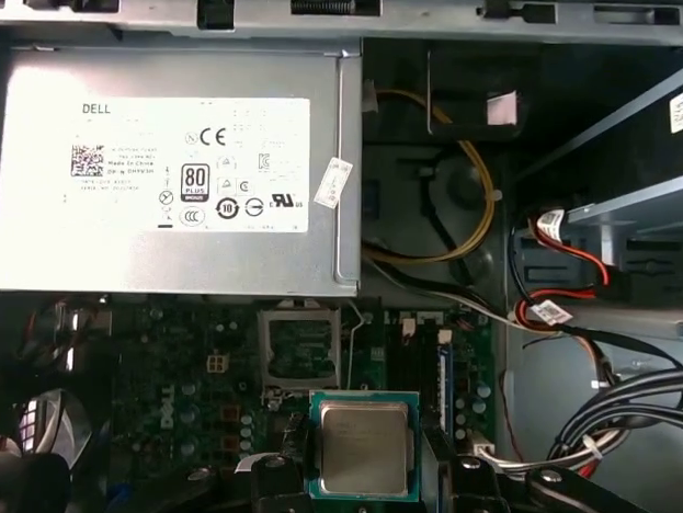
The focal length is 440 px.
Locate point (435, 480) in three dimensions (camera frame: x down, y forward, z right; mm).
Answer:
(61, 118, 26)

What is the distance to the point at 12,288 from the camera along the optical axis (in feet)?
0.431

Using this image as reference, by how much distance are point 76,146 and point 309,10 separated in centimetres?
8.4

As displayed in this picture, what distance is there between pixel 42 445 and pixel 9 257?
96mm

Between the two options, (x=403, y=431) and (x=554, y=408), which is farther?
(x=554, y=408)

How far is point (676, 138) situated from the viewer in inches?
5.92

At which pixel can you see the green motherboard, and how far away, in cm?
[185, 376], 26.7 cm

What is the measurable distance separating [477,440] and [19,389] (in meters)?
0.230

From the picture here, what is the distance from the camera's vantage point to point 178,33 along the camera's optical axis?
0.132 m

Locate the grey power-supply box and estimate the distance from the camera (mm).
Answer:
[163, 171], 135 mm

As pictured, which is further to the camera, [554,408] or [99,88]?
[554,408]

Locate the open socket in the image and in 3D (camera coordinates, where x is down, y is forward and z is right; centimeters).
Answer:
[302, 349], at (5.8, 27.0, -2.5)

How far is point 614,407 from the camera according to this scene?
0.703ft

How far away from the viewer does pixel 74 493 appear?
0.670 ft

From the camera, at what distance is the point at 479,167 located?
20.9 centimetres

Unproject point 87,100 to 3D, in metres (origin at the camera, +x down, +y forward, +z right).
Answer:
(-0.050, 0.137, -0.081)

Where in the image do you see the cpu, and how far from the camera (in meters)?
(364, 446), 0.147 meters

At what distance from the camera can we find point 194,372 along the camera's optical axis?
0.875ft

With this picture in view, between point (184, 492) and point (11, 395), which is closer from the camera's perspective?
point (184, 492)

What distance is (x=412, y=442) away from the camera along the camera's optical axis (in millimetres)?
146

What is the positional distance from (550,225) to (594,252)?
0.289 ft
